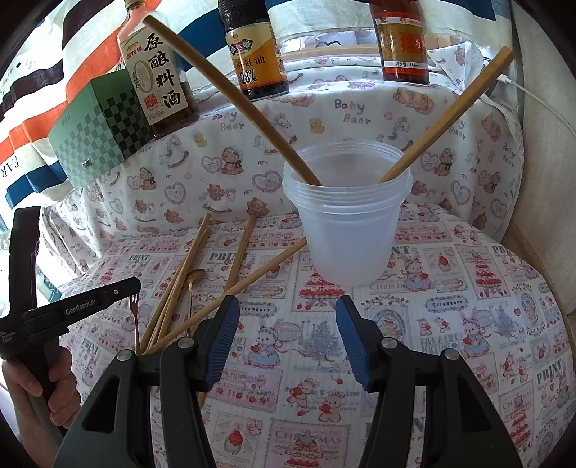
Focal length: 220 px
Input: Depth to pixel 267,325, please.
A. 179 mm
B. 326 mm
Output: A
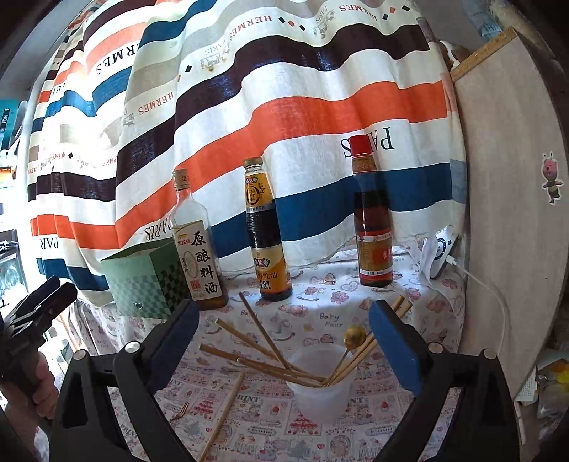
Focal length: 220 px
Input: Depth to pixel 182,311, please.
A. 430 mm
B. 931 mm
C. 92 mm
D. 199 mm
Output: C
